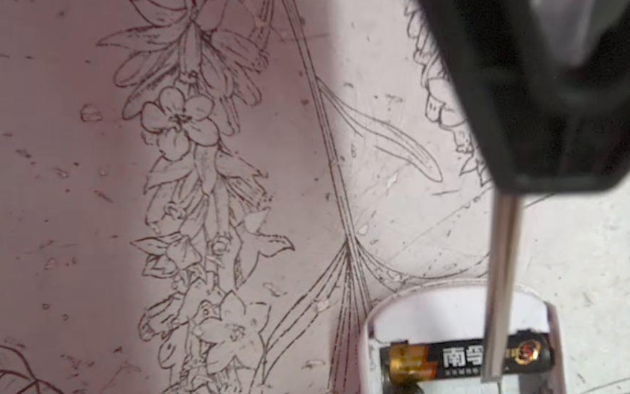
The z-distance from the camera to the batteries seen at (455, 361) is 0.122 meters.
A string stretched from the batteries seen at (455, 361) to the surface at (295, 209) would measure 0.062 meters.
The camera depth at the surface at (300, 48) is 0.155 meters.
